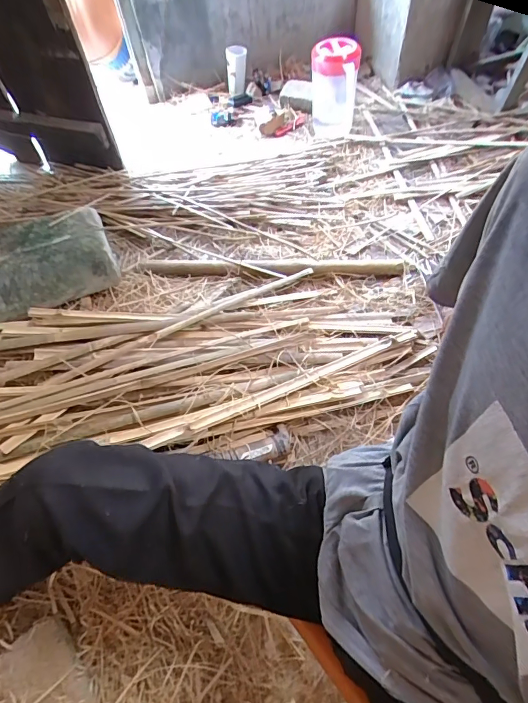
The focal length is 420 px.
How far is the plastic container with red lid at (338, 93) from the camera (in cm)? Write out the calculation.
Edges: (335, 36), (335, 137)
Physical span ≈ 33.2 cm
Apparent span = 137 − 36 = 101 px
Distance from the camera = focal length × physical span ÷ apparent span = 420 × 33.2 ÷ 101 = 138.1 cm
